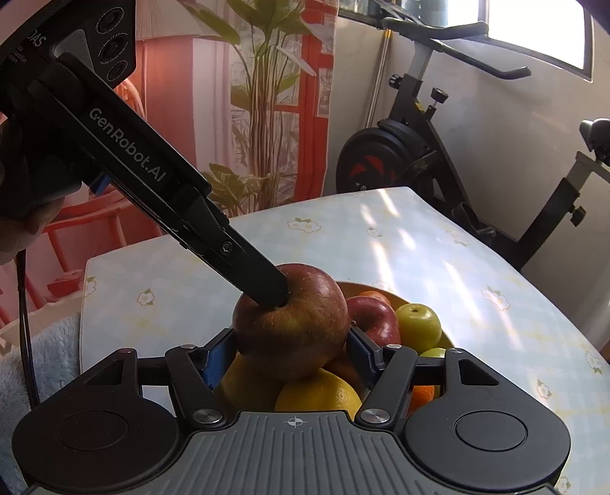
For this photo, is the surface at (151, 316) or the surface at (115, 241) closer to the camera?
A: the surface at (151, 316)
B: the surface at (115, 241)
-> A: the surface at (151, 316)
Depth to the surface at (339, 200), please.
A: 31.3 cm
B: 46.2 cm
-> B: 46.2 cm
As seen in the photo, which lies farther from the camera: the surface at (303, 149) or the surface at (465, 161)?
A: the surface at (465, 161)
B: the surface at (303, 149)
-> A: the surface at (465, 161)
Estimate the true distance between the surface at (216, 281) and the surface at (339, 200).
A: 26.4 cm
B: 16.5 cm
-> A: 26.4 cm
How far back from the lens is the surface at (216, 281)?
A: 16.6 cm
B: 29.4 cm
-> B: 29.4 cm
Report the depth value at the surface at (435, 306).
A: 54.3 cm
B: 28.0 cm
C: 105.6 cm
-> B: 28.0 cm
